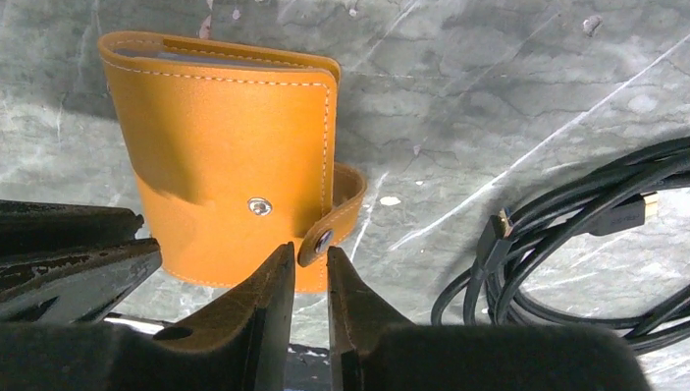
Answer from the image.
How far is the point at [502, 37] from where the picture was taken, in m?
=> Approx. 0.139 m
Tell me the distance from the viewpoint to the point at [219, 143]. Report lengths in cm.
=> Approx. 13.0 cm
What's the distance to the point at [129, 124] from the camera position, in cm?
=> Approx. 13.3 cm
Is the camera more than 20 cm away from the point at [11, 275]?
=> No
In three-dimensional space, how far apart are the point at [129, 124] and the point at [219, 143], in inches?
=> Approx. 1.2 in
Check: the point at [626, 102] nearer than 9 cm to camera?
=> No
